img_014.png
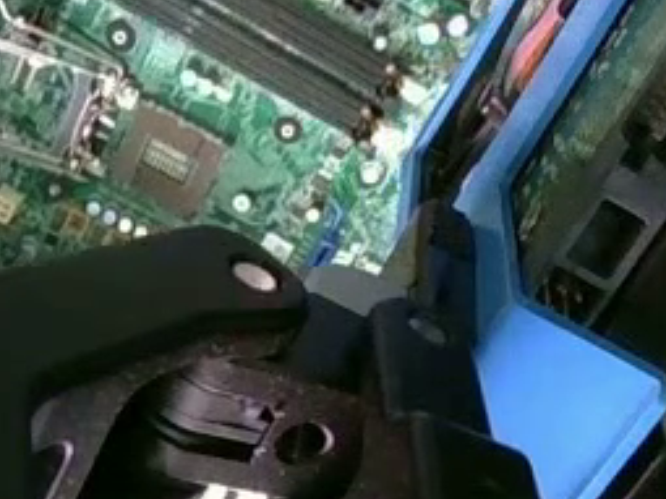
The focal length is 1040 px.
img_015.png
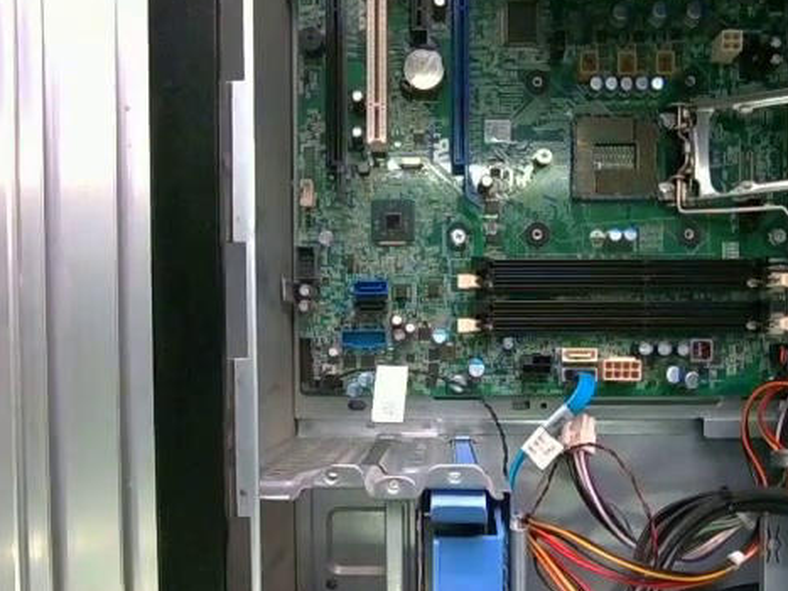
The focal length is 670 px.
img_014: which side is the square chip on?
left

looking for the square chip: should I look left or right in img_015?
right

